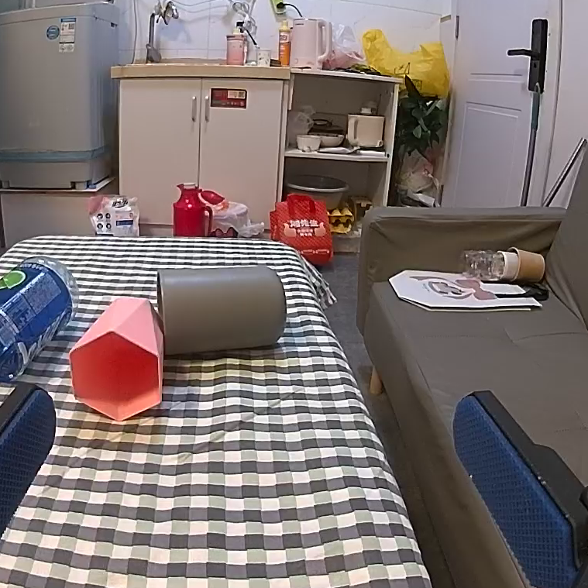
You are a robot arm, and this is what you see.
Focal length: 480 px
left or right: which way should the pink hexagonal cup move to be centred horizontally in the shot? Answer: right
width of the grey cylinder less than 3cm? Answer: no
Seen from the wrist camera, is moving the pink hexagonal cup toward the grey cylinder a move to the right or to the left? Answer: right
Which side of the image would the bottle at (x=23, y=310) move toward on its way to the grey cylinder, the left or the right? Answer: right
